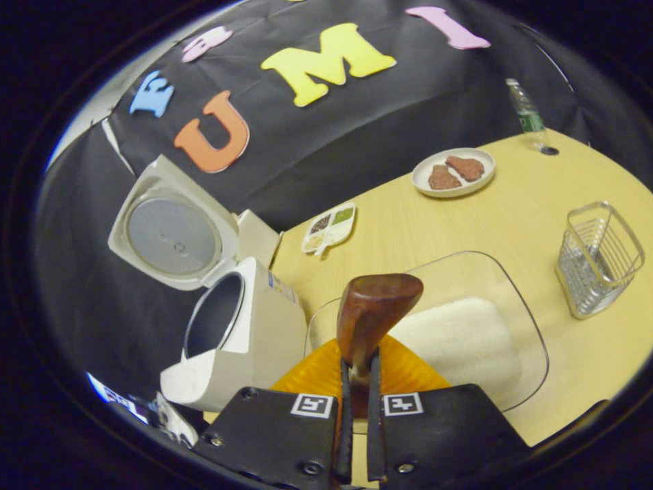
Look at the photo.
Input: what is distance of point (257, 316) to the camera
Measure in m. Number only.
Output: 0.249
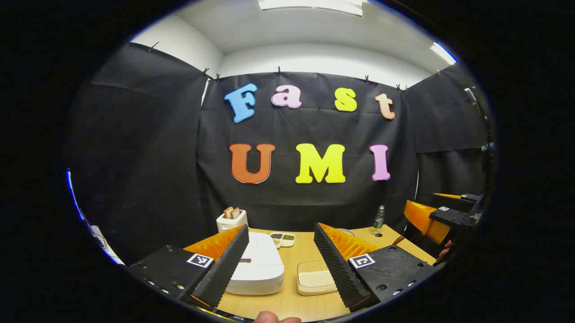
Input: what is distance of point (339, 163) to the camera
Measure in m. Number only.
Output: 0.906
